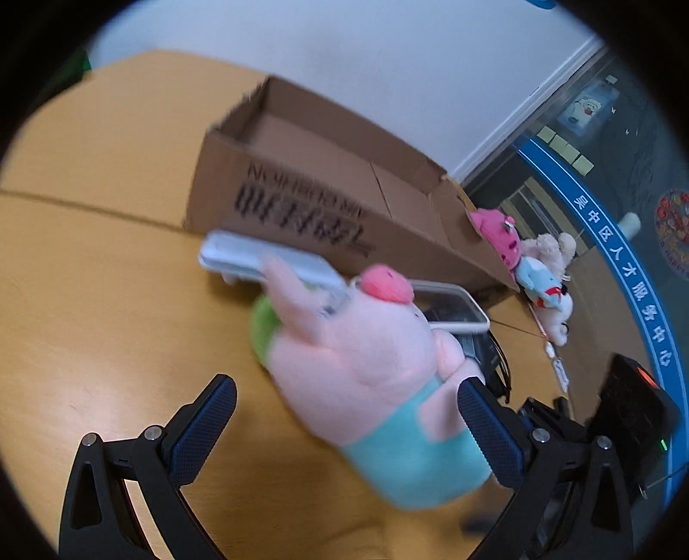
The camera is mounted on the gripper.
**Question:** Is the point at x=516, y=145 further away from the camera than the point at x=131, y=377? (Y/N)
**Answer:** Y.

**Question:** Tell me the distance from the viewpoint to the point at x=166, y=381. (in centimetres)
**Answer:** 12.4

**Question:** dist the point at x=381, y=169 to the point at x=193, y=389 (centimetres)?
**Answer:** 49.0

